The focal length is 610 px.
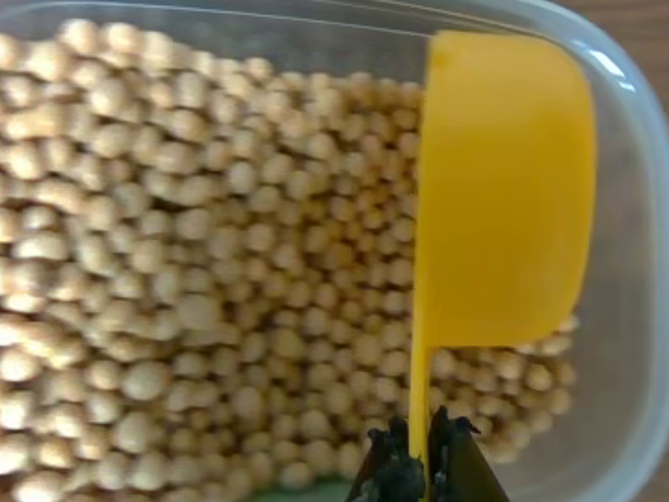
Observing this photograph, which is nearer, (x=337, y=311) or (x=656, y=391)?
(x=656, y=391)

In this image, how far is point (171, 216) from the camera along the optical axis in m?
0.13

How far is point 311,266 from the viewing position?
5.77 inches

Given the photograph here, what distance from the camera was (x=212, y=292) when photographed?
130 millimetres

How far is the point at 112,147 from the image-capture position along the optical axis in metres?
0.12

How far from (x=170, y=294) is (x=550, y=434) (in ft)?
0.31

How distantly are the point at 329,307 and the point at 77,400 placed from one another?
0.06 meters

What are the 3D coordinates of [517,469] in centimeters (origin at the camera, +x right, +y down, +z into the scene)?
(4.3, 5.2, 13.8)

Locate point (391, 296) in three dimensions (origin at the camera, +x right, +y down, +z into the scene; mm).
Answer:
(14, 11, 150)

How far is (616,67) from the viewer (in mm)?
124

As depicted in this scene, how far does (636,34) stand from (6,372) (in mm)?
224

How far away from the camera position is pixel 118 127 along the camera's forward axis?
0.12 meters

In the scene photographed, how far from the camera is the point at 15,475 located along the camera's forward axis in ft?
0.36

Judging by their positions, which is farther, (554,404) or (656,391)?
(554,404)

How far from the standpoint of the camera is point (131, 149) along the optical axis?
124 mm

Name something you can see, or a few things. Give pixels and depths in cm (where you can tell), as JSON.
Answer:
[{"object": "clear plastic tub", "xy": [645, 396]}, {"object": "bright yellow scoop", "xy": [502, 194], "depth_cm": 9.6}, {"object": "beans", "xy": [170, 287], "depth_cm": 12.4}]

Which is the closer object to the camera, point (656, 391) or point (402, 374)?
point (656, 391)

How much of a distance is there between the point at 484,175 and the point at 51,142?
0.08m
